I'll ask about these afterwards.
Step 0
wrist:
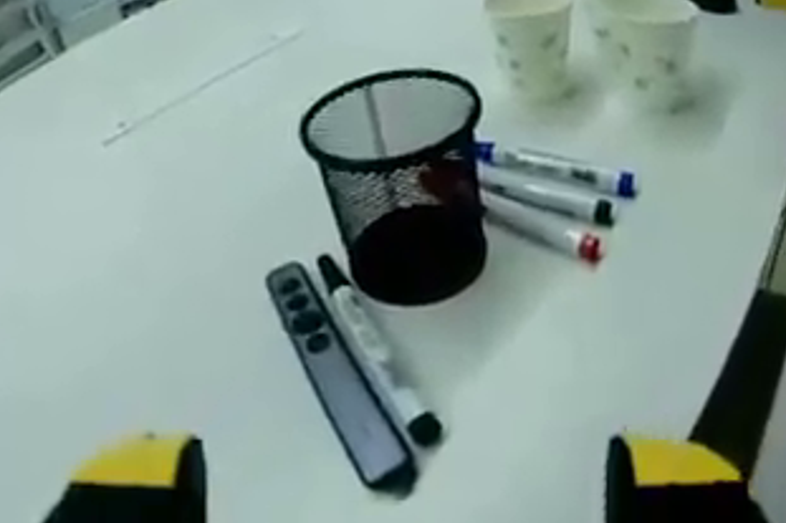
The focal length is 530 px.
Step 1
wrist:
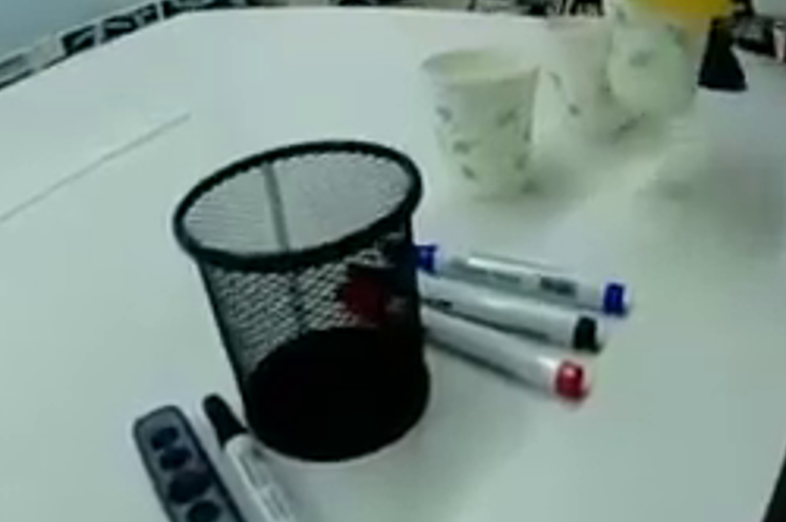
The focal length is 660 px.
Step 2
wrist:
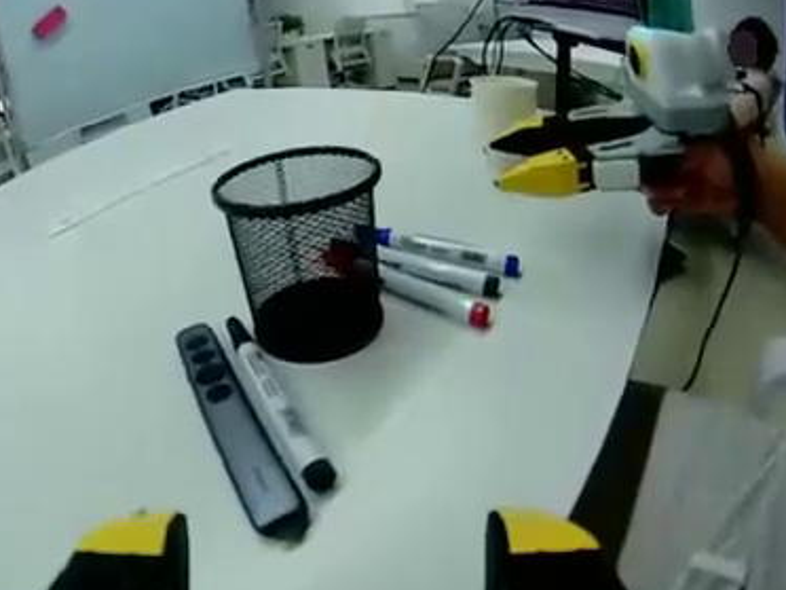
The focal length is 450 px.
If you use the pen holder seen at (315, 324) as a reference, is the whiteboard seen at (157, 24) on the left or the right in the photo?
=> left
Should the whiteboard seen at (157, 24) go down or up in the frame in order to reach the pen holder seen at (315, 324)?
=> down
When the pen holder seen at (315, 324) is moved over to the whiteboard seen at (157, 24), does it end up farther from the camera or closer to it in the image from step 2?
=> farther
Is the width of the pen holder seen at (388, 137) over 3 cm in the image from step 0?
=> yes
